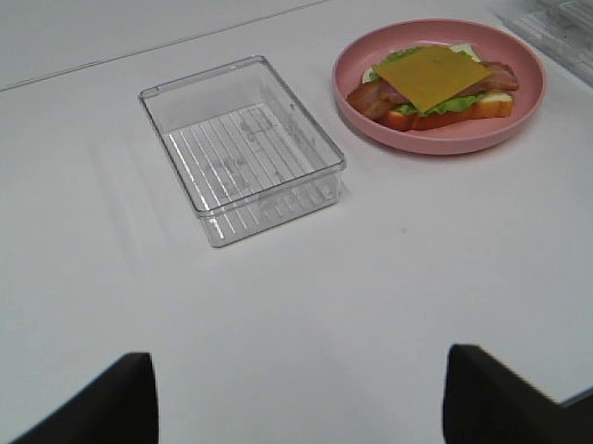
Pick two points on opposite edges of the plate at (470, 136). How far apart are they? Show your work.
Physical size ≈ 20.4 cm
Edge pixels: (334, 87), (544, 87)
Size in the image = 544 − 334 = 210 px
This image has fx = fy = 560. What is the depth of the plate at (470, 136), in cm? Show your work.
Depth = focal length × physical size / size in the image = 560 × 20.4 / 210 = 54.4 cm
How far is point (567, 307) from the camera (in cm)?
41.7
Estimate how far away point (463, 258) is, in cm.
45.3
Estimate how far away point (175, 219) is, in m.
0.50
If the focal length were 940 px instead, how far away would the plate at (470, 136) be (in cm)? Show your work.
Depth = focal length × physical size / size in the image = 940 × 20.4 / 210 = 91.3 cm
